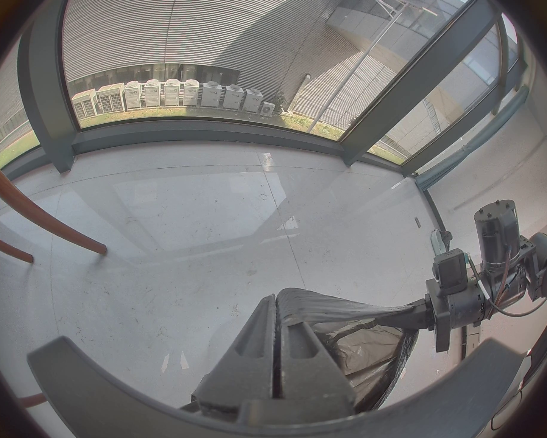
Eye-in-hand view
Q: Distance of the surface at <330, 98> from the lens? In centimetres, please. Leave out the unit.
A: 62.1
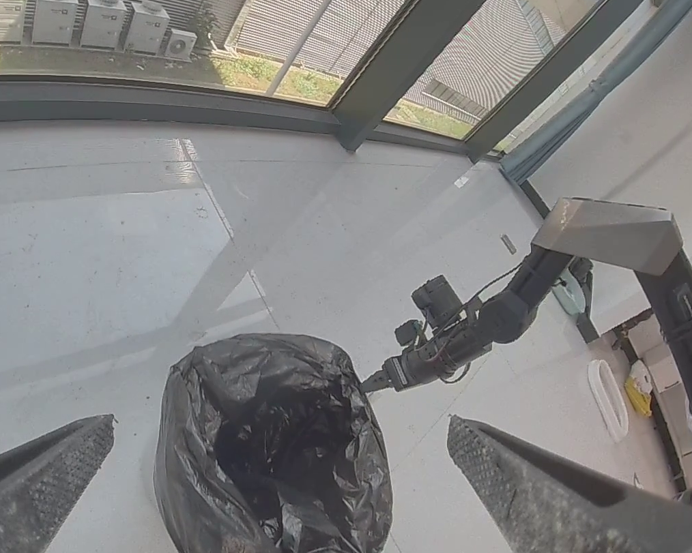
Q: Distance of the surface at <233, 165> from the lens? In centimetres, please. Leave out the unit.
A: 82.8
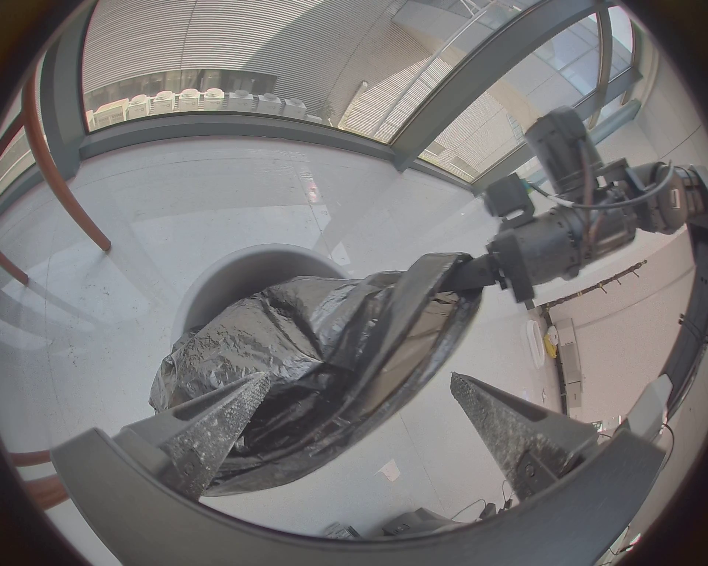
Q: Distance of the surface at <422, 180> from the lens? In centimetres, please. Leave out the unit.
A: 115.1
